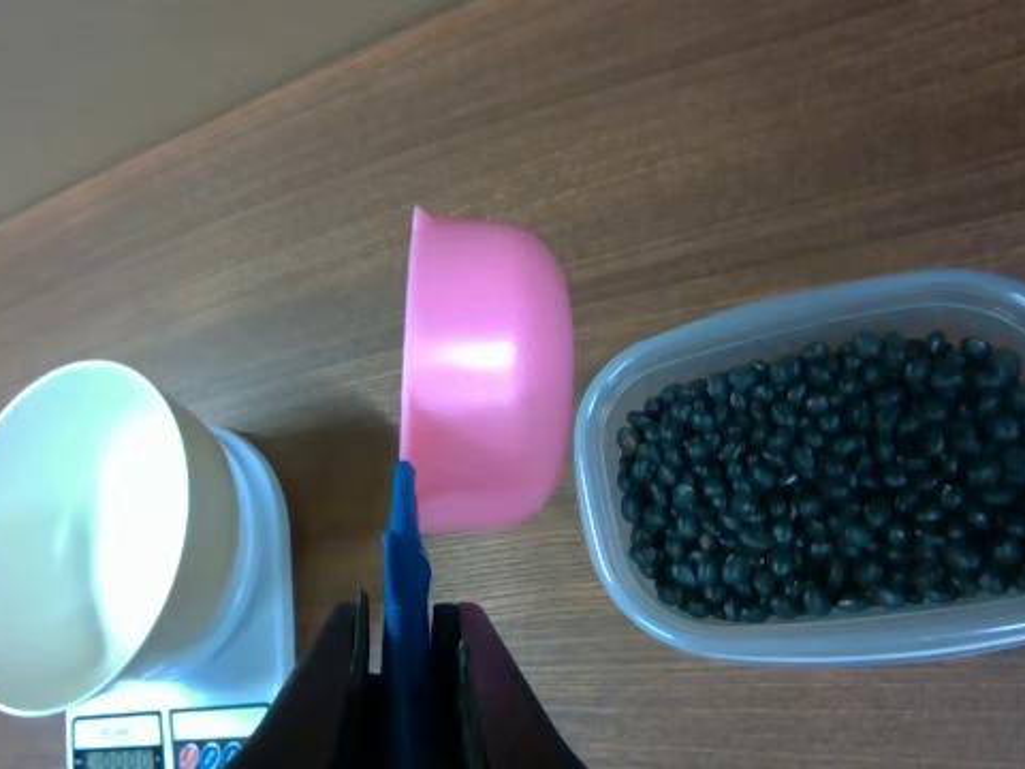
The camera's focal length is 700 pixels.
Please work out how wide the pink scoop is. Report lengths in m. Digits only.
0.032
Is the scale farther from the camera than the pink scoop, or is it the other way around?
scale
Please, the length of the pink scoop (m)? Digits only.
0.061
